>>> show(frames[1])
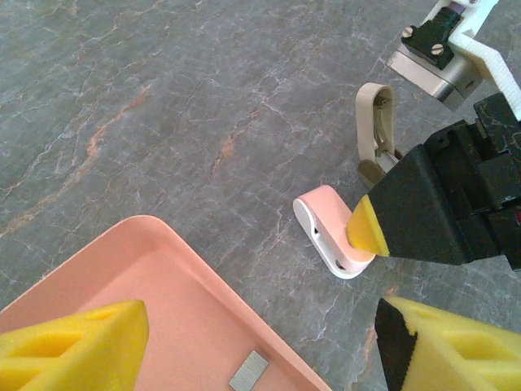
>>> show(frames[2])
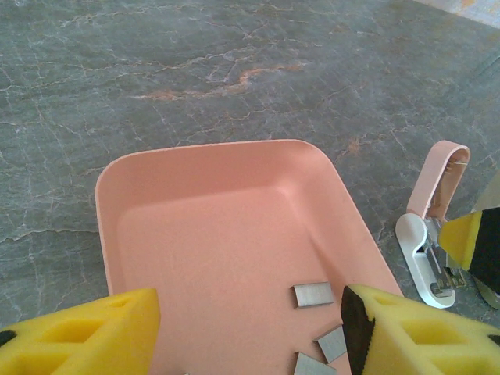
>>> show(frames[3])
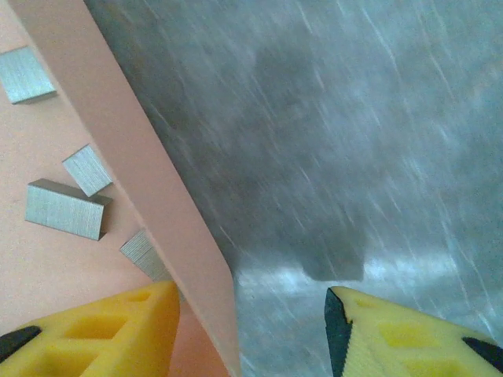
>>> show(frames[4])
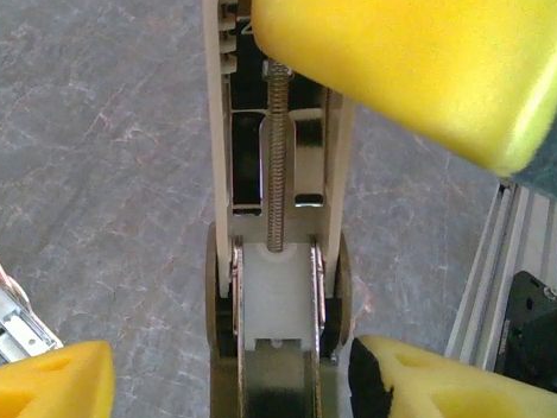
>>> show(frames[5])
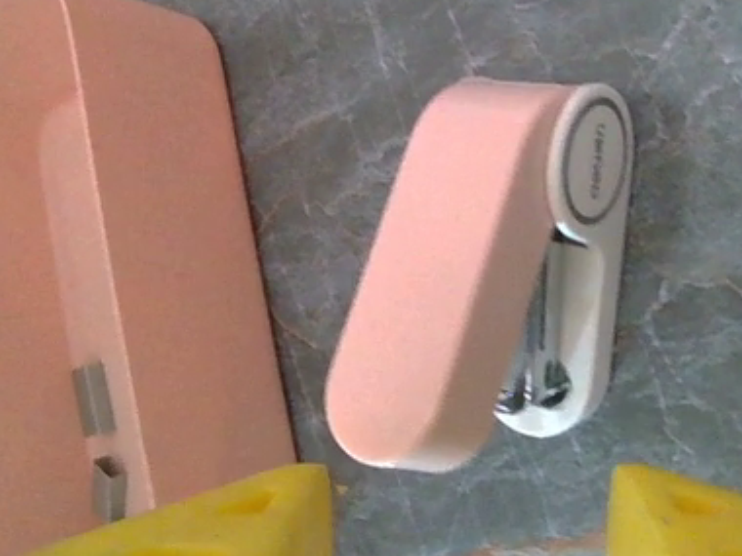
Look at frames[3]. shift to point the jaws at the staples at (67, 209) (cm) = left: 5.1 / up: 3.0
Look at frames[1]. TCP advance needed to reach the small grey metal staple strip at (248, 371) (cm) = 5.6
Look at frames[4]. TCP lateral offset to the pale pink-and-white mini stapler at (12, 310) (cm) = left: 12.7
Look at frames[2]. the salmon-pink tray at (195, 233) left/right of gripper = left
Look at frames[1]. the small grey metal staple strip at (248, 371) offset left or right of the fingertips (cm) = left: 0.7
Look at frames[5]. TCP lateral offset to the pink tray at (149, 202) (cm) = left: 7.4
